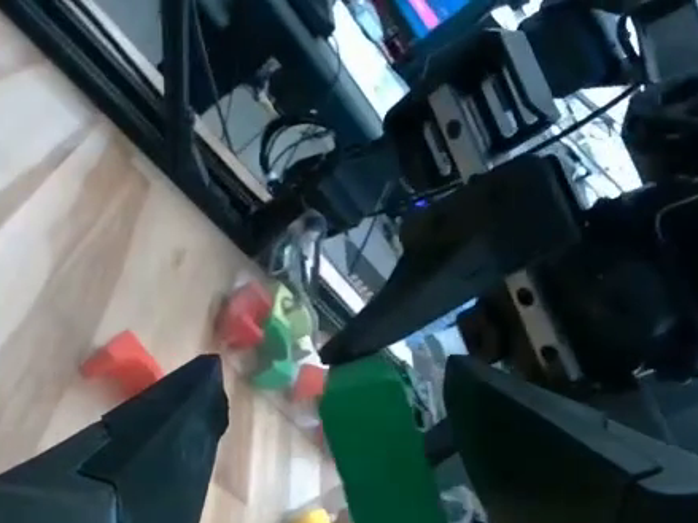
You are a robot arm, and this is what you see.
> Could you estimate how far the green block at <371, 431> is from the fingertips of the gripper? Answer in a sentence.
Distance is 2.4 centimetres.
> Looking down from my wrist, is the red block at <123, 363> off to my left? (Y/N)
Y
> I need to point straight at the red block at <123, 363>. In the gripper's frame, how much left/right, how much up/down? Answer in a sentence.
It's 12.5 centimetres left and 11.2 centimetres down.
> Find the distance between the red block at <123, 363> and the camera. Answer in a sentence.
It's 34.4 centimetres away.
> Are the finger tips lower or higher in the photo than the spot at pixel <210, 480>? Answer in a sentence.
In the photo, the finger tips appear higher than the spot at pixel <210, 480>.
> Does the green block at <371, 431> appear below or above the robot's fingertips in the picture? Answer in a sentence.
The green block at <371, 431> appears below the robot's fingertips in the picture.
